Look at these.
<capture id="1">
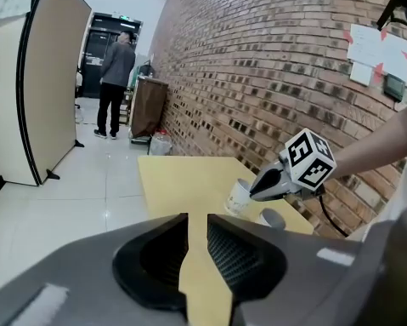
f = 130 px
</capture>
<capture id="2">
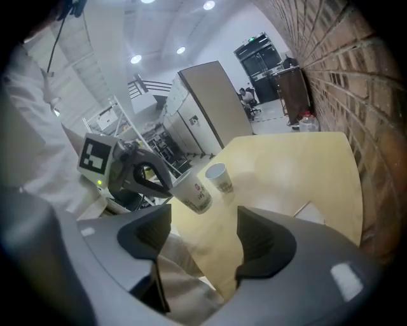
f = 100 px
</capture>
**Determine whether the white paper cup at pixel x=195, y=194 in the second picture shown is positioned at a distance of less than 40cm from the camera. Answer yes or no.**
yes

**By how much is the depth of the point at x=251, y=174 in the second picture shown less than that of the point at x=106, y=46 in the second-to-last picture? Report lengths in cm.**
236.3cm

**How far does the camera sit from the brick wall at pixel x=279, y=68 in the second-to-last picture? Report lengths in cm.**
about 55.3cm

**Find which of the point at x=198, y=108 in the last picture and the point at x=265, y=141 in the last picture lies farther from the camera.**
the point at x=198, y=108 in the last picture

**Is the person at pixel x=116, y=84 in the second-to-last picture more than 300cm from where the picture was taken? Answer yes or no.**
no

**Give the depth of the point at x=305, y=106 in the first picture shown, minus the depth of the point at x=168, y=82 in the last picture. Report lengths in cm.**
-320.0cm

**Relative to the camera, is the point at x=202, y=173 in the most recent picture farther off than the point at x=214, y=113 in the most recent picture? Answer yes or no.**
no

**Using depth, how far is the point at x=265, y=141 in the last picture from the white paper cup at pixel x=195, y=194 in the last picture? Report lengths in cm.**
about 42.7cm

